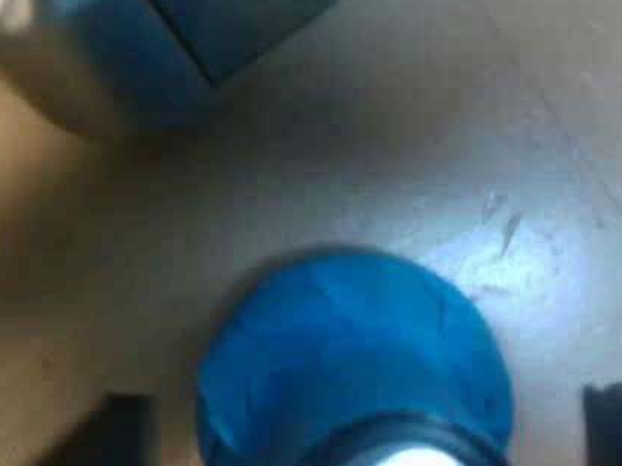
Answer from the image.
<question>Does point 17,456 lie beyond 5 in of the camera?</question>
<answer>Yes</answer>
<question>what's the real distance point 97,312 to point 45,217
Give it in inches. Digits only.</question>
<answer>0.7</answer>
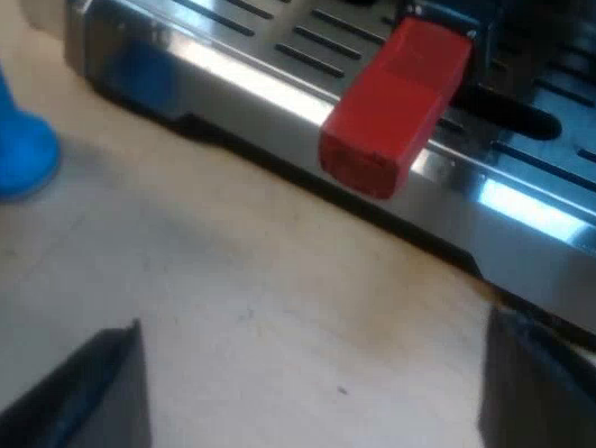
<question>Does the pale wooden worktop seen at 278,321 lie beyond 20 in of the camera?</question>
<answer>No</answer>
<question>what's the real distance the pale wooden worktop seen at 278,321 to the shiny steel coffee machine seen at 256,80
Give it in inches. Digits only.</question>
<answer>4.3</answer>
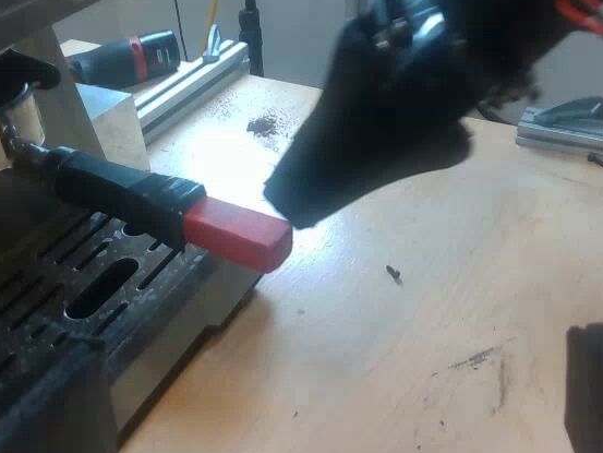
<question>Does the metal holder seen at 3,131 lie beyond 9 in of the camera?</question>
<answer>Yes</answer>
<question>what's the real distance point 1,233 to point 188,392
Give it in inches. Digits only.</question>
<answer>6.1</answer>
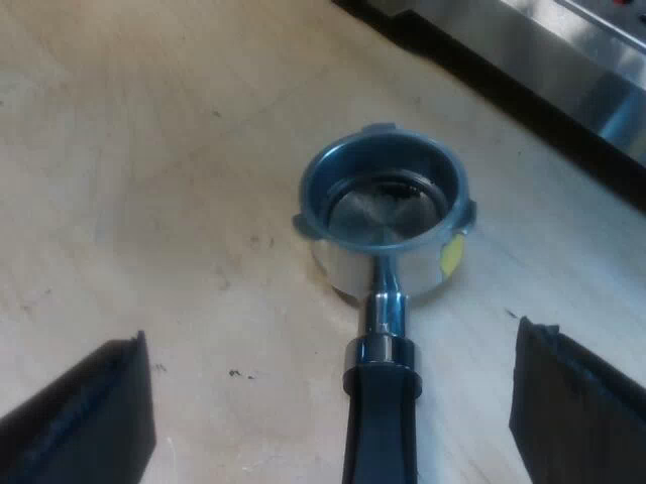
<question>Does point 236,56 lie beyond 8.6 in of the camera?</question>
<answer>Yes</answer>
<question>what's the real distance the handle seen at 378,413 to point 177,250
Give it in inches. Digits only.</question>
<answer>4.4</answer>
